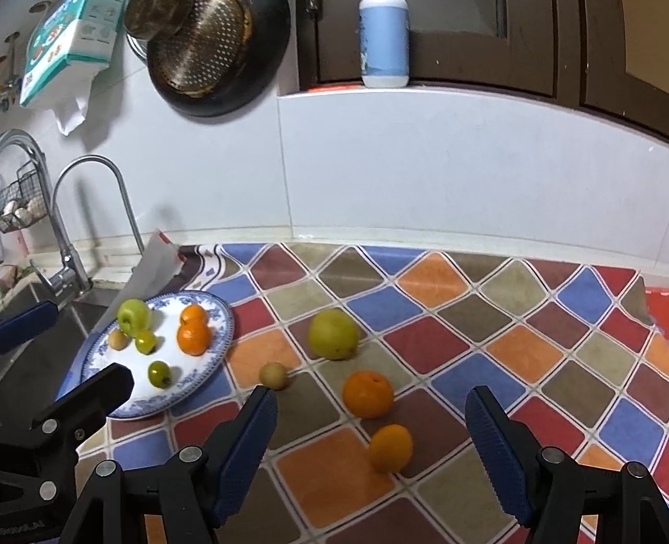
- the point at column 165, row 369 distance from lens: 11.3 inches.
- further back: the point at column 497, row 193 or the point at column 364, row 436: The point at column 497, row 193.
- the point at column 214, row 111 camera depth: 15.0 inches.
